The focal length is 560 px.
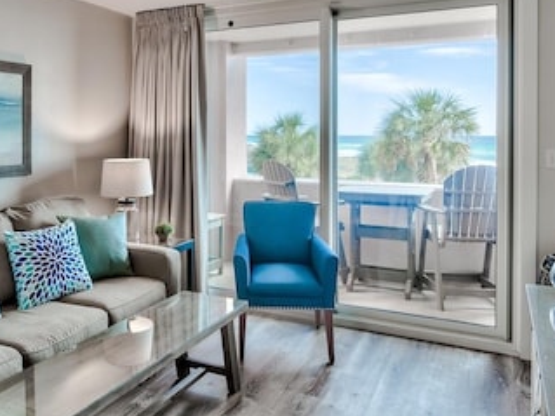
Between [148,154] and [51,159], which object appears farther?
[148,154]

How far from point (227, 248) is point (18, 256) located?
2.14 metres

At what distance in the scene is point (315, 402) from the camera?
3.10 meters

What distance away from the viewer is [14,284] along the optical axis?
3.01m

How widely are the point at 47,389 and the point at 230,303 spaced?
1.26 m

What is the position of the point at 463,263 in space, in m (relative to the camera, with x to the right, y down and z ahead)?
(1.24, 0.36, 4.17)

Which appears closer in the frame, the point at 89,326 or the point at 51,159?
the point at 89,326

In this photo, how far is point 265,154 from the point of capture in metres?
4.49

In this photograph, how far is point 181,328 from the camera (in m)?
2.70

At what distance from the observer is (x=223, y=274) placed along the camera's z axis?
4.87m

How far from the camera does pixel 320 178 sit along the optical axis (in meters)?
4.24

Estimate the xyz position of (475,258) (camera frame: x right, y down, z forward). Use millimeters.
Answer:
(1306, 322, 4121)

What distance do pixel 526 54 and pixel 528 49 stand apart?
3cm

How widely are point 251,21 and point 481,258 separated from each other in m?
2.35

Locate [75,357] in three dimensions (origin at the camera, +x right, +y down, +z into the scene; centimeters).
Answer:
(-84, 62, 230)

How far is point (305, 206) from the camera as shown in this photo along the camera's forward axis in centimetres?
403

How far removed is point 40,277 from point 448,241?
2.70 meters

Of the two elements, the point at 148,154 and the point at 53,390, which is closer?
the point at 53,390

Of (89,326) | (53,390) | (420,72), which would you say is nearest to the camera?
(53,390)

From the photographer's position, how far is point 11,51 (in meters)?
3.38

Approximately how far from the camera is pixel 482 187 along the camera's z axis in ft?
13.0

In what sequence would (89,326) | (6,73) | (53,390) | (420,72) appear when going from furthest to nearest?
1. (420,72)
2. (6,73)
3. (89,326)
4. (53,390)

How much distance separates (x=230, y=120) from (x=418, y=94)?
1447 mm
